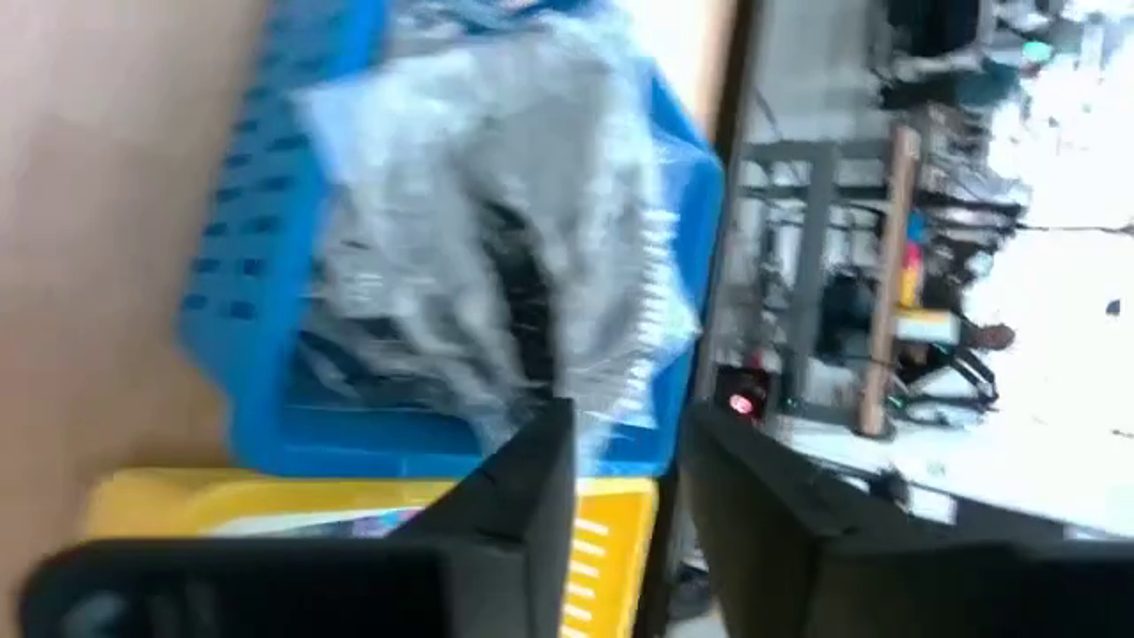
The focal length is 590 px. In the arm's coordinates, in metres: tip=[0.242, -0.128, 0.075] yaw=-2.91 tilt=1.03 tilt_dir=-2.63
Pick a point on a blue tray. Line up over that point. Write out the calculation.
Blue tray: at (250, 272)
Where the gripper would land: (506, 401)
Gap right in the picture: about -0.045 m
Gap up in the picture: about 0.028 m
Picture right, in the arm's axes = (cos(yaw), sin(yaw)) = (cos(-2.91), sin(-2.91)) = (-0.973, -0.230)
Picture up, in the arm's axes = (-sin(yaw), cos(yaw)) = (0.230, -0.973)
Move = gap right * picture right + gap up * picture up = -0.045 * (-0.973, -0.230) + 0.028 * (0.230, -0.973) = (0.050, -0.017) m
Target = tip + move = (0.242, -0.128) + (0.050, -0.017) = (0.292, -0.145) m
Distance to move = sqrt(0.050^2 + (-0.017)^2) = 0.053 m
Already lined up (within 0.02 m)? 0.053 >= 0.02, so no
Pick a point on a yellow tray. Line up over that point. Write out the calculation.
Yellow tray: at (160, 502)
Where the gripper would land: (506, 401)
Gap right in the picture: about -0.057 m
Gap up in the picture: about -0.007 m
Picture right, in the arm's axes = (cos(yaw), sin(yaw)) = (cos(-2.91), sin(-2.91)) = (-0.973, -0.230)
Picture up, in the arm's axes = (-sin(yaw), cos(yaw)) = (0.230, -0.973)
Move = gap right * picture right + gap up * picture up = -0.057 * (-0.973, -0.230) + (-0.007) * (0.230, -0.973) = (0.054, 0.020) m
Target = tip + move = (0.242, -0.128) + (0.054, 0.020) = (0.296, -0.108) m
Distance to move = sqrt(0.054^2 + 0.020^2) = 0.058 m
Already lined up (within 0.02 m)? 0.058 >= 0.02, so no
